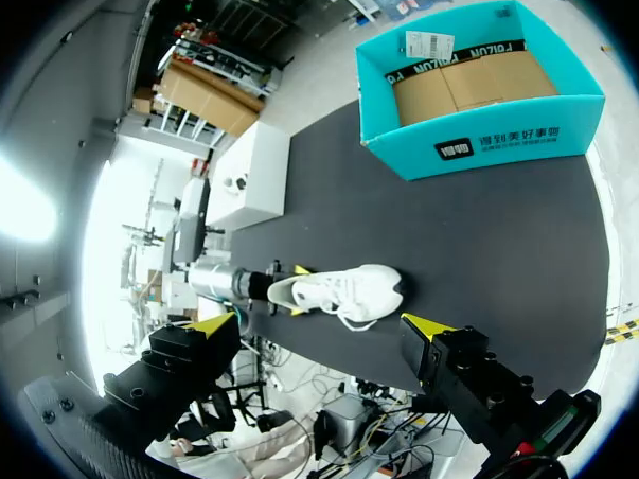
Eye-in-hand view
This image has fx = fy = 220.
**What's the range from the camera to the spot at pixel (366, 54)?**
1.2 feet

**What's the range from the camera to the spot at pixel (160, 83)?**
8.7 feet

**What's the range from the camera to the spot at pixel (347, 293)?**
1.3 feet

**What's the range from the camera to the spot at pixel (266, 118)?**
9.3 feet

